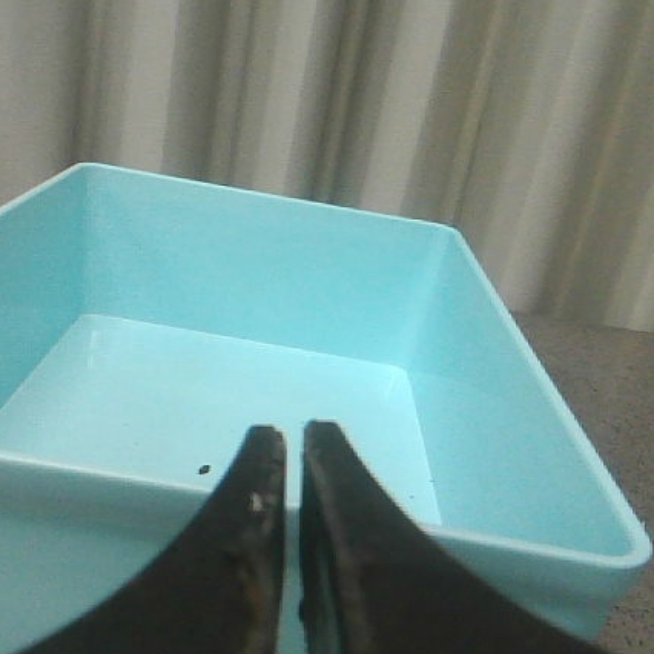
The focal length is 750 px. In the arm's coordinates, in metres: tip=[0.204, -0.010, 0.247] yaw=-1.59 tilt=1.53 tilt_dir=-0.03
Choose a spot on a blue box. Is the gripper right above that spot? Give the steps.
Blue box: at (20, 399)
Spot straight below the gripper: below the picture
Error right in the picture ≈ -0.104 m
Error up in the picture ≈ 0.244 m
Picture right, in the arm's axes = (cos(yaw), sin(yaw)) = (cos(-1.59), sin(-1.59)) = (-0.019, -1.000)
Picture up, in the arm's axes = (-sin(yaw), cos(yaw)) = (1.000, -0.019)
Move = error right × picture right + error up × picture up = -0.104 × (-0.019, -1.000) + 0.244 × (1.000, -0.019) = (0.246, 0.099) m
Target = tip + move = (0.204, -0.010) + (0.246, 0.099) = (0.450, 0.089) m
Length of the move = √(0.246² + 0.099²) = 0.265 m
Lined up (within 0.02 m)? 0.265 ≥ 0.02, so no
